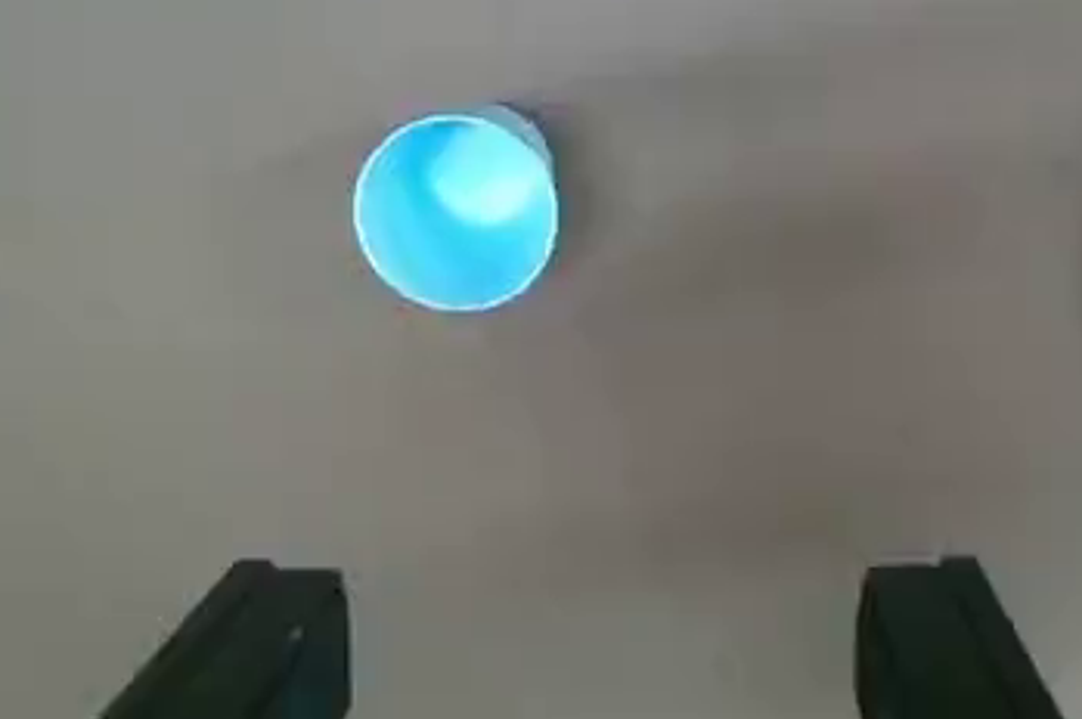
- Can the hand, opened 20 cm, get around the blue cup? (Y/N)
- Y
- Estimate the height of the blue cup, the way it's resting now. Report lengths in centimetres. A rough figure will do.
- ~5 cm
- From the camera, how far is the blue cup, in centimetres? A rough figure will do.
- ~53 cm
